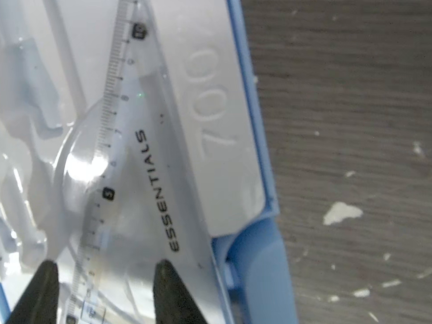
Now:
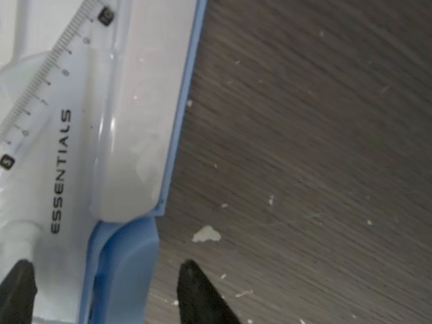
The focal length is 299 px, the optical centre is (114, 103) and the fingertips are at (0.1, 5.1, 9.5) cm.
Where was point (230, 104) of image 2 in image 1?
[305, 60]
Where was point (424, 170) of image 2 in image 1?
out of view
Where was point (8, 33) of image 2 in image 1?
[67, 97]
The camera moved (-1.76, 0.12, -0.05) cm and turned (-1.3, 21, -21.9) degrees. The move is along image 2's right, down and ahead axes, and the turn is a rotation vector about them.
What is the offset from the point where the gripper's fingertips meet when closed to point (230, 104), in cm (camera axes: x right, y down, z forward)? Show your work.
Same point in image 1: (305, 60)
Lens distortion: small
Without the rotation = (305, 60) rotated by (1.3, -21, 21.9) degrees = (180, 105)
Parallax in x = 180 - 230 = -50 px
Pixels from centre = 180 - 114 = 66 px
Depth = (focal length · move right - pixels from centre · move ahead) / parallax = (299 · (-1.76) - 66 · (-0.05)) / (-50) = (-526.24 - (-3.3)) / (-50) = -522.94 / (-50) = 10.5 cm
Right of the camera = (x - centre x) · depth / focal length = (230 - 114) · 10.5 / 299 = 4.1 cm
Down from the camera = (y - centre y) · depth / focal length = (104 - 103) · 10.5 / 299 = 0.0 cm
Offset = (right, down, depth) - fingertips = (4.1, 0.0, 10.5) - (0.1, 5.1, 9.5) = (4.0, -5.1, 1.0) cm
If I closed now, would that point be between the fingertips? no
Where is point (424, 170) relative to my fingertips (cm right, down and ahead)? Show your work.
Same point in image 1: out of view, so can't triangulate
Estimated depth ≈ 11.6 cm
Right of the camera ≈ 12.1 cm
Down from the camera ≈ 2.4 cm
Offset = (right, down, depth) - fingertips = (12.1, 2.4, 11.6) - (0.1, 5.1, 9.5) = (12.0, -2.7, 2.1) cm
If I closed now, would that point be between the fingertips? no
